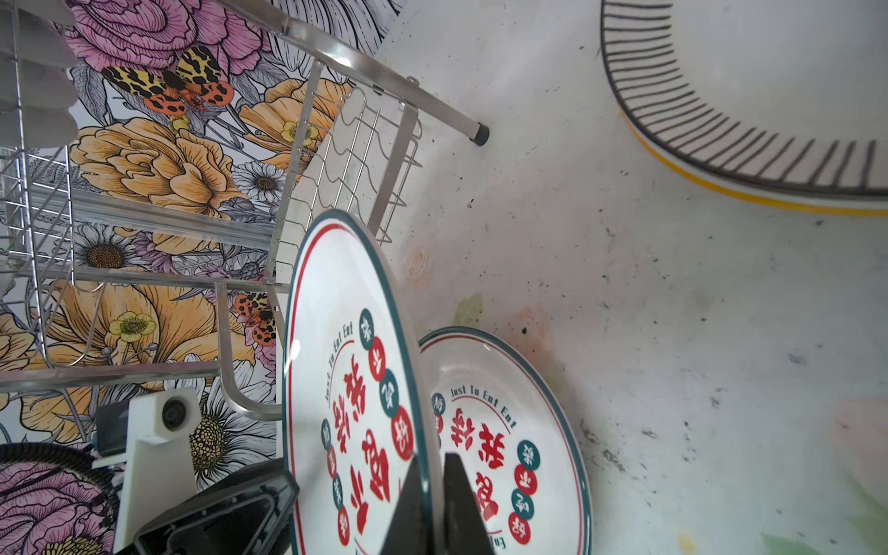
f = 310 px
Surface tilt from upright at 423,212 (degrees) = 90 deg
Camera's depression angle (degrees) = 43 deg
